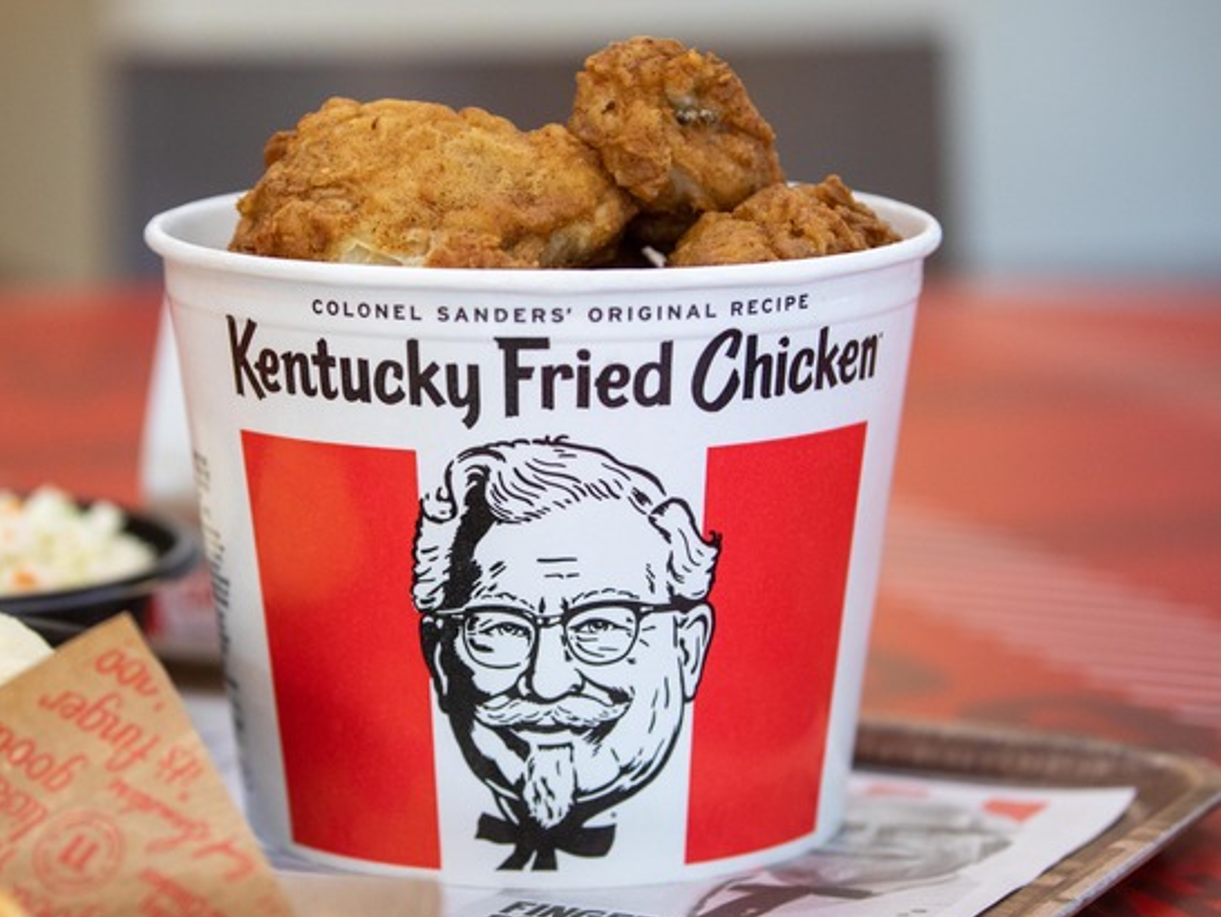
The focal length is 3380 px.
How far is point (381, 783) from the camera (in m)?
0.758
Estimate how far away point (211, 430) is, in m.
0.763
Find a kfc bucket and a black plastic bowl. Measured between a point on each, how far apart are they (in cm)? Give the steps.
Kfc bucket: at (544, 551), depth ≈ 72.2 cm
Black plastic bowl: at (25, 602), depth ≈ 83.2 cm
Difference across the image ≈ 12.2 cm
Depth difference = 83.2 − 72.2 = 11.0 cm
Total distance = √(difference across the image² + depth difference²) = √(12.2² + 11.0²) = 16.4 cm
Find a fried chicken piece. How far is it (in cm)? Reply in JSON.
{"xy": [430, 193], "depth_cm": 72.3}
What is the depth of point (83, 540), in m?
0.912
